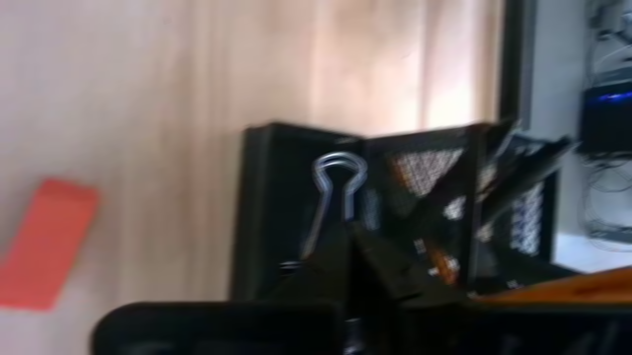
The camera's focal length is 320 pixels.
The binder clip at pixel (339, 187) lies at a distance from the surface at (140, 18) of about 12.8 cm.
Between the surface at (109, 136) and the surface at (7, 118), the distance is 3.3 cm.
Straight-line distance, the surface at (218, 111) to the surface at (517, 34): 29.4 cm.
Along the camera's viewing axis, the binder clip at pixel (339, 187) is 19.0 cm out.
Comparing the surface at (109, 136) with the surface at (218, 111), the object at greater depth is the surface at (218, 111).
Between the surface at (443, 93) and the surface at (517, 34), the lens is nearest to the surface at (443, 93).
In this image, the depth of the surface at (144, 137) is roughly 14.5 cm.
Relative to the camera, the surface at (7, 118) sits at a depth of 12.1 cm.
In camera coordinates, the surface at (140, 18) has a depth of 14.2 cm.
